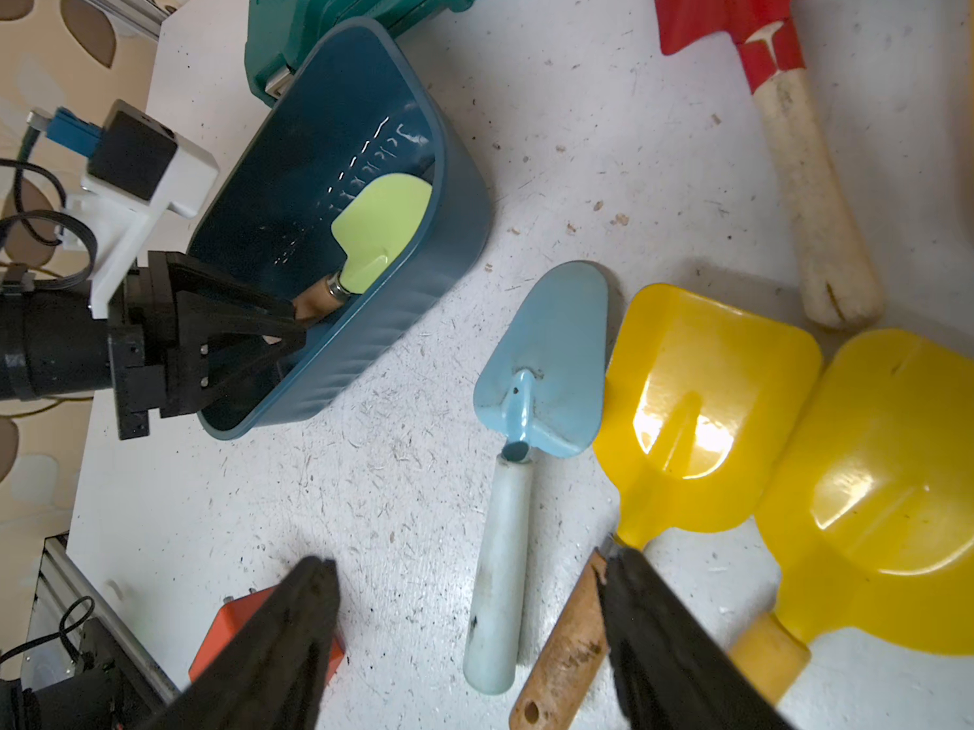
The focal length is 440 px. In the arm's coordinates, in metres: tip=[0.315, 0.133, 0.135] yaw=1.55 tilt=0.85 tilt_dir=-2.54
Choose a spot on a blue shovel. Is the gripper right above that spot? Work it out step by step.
Blue shovel: pixel (543, 377)
Spot straight below the gripper: (613, 501)
Offset right in the image: about -0.023 m
Offset up in the image: about 0.051 m
Image right, in the arm's axes = (cos(yaw), sin(yaw)) = (cos(1.55), sin(1.55)) = (0.021, 1.000)
Image up, in the arm's axes = (-sin(yaw), cos(yaw)) = (-1.000, 0.021)
Move = offset right * image right + offset up * image up = -0.023 * (0.021, 1.000) + 0.051 * (-1.000, 0.021) = (-0.051, -0.022) m
Goal = tip + move = (0.315, 0.133) + (-0.051, -0.022) = (0.264, 0.111) m
Distance to move = sqrt((-0.051)^2 + (-0.022)^2) = 0.056 m
Lined up (within 0.02 m)? 0.056 >= 0.02, so no
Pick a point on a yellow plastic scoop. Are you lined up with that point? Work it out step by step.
Yellow plastic scoop: pixel (917, 523)
Spot straight below the gripper: (613, 501)
Offset right in the image: about 0.096 m
Offset up in the image: about 0.003 m
Image right, in the arm's axes = (cos(yaw), sin(yaw)) = (cos(1.55), sin(1.55)) = (0.021, 1.000)
Image up, in the arm's axes = (-sin(yaw), cos(yaw)) = (-1.000, 0.021)
Move = offset right * image right + offset up * image up = 0.096 * (0.021, 1.000) + 0.003 * (-1.000, 0.021) = (-0.001, 0.096) m
Goal = tip + move = (0.315, 0.133) + (-0.001, 0.096) = (0.314, 0.229) m
Distance to move = sqrt((-0.001)^2 + 0.096^2) = 0.096 m
Lined up (within 0.02 m)? 0.096 >= 0.02, so no
